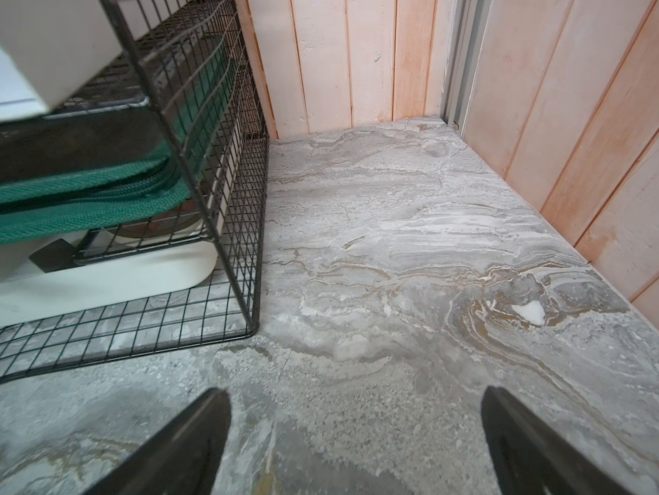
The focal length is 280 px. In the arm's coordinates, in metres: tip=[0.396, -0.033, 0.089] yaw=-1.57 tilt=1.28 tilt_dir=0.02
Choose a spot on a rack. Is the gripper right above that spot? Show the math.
Rack: at (100, 339)
Spot straight below the gripper: (372, 460)
Error right in the picture: about -0.201 m
Error up in the picture: about 0.068 m
Picture right, in the arm's axes = (cos(yaw), sin(yaw)) = (cos(-1.57), sin(-1.57)) = (0.001, -1.000)
Picture up, in the arm's axes = (-sin(yaw), cos(yaw)) = (1.000, 0.001)
Move = error right * picture right + error up * picture up = -0.201 * (0.001, -1.000) + 0.068 * (1.000, 0.001) = (0.068, 0.201) m
Target = tip + move = (0.396, -0.033) + (0.068, 0.201) = (0.464, 0.168) m
Distance to move = sqrt(0.068^2 + 0.201^2) = 0.212 m
Lined up (within 0.02 m)? 0.212 >= 0.02, so no
